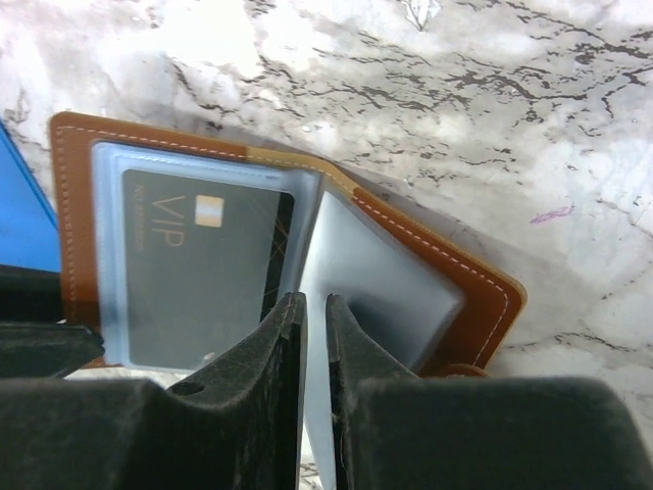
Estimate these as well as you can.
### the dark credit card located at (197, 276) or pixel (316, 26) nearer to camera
pixel (316, 26)

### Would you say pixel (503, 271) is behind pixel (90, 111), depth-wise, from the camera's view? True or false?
false

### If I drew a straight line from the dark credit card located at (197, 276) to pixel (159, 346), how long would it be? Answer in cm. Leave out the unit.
3.8

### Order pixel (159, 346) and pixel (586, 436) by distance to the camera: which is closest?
pixel (586, 436)

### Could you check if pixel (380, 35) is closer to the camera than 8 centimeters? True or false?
false

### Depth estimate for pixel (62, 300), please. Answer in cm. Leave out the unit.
16.4

